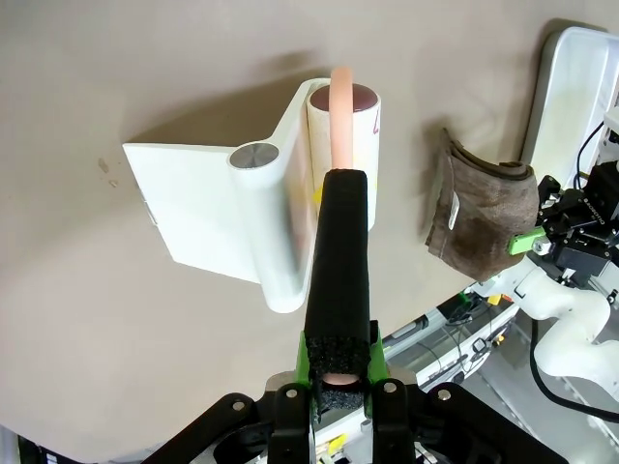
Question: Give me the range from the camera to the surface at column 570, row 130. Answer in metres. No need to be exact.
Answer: 0.45m

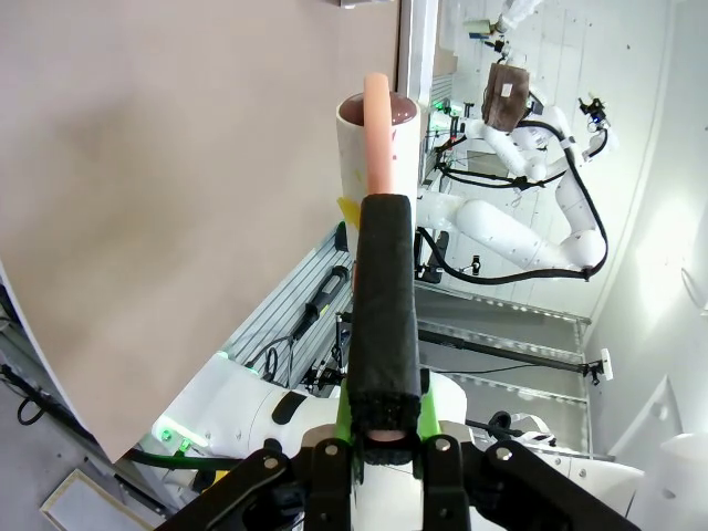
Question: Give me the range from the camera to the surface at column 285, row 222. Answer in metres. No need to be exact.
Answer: 0.47m

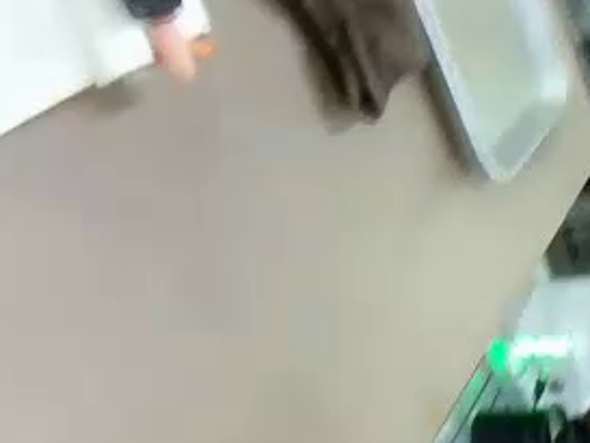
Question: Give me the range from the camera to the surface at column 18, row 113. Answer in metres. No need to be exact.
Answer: 0.32m

